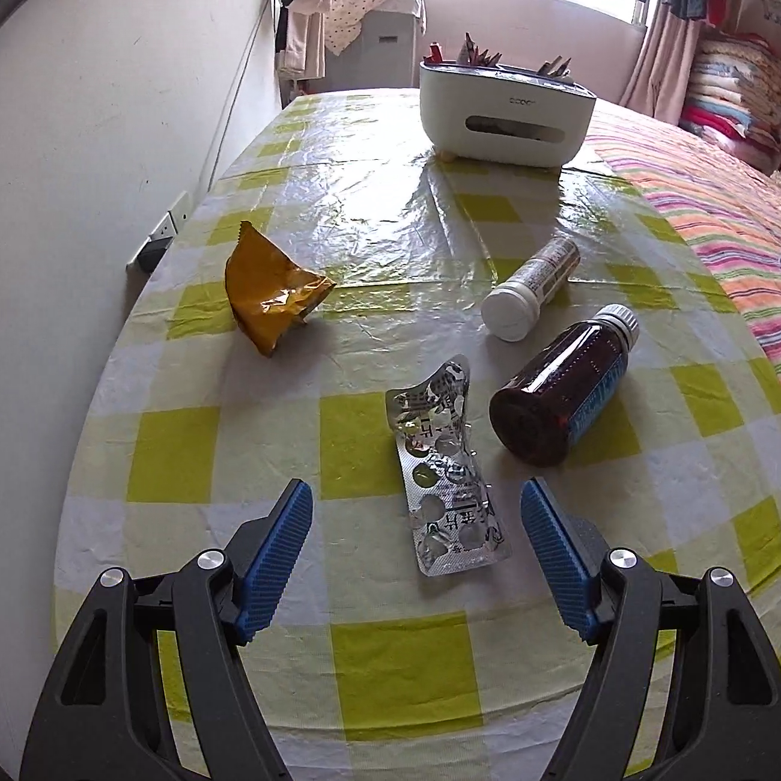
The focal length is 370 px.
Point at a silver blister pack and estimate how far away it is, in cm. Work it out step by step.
Pixel: (445, 462)
Edges: (402, 478), (476, 460)
Size in pixels = √((476 - 402)² + (478 - 460)²) = 76 px
True size ≈ 3.6 cm
Distance from the camera = focal length × true size / size in pixels = 370 × 3.6 / 76 = 17.5 cm
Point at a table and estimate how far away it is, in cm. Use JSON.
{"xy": [382, 661], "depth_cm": 12.2}
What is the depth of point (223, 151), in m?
0.710
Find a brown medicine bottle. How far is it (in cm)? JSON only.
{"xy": [563, 393], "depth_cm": 15.2}
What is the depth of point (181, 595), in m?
0.058
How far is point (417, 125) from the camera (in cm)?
46.5
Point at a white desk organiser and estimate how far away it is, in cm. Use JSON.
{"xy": [504, 119], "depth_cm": 31.2}
